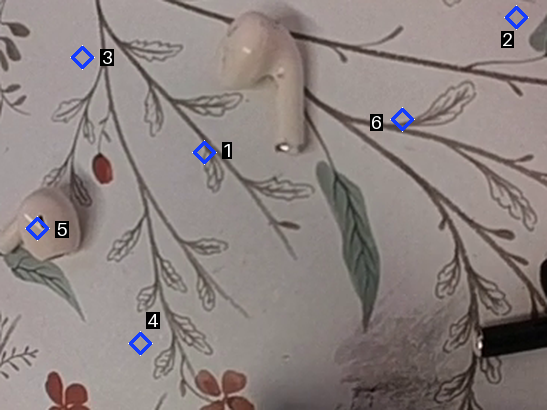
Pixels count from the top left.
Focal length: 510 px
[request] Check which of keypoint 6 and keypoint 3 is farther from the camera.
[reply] keypoint 3
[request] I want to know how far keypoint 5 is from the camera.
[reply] 4.4 inches
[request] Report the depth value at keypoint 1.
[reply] 4.5 inches
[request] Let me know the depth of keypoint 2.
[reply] 3.8 inches
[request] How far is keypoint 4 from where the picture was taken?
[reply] 4.5 inches
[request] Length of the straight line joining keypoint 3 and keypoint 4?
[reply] 3.0 inches
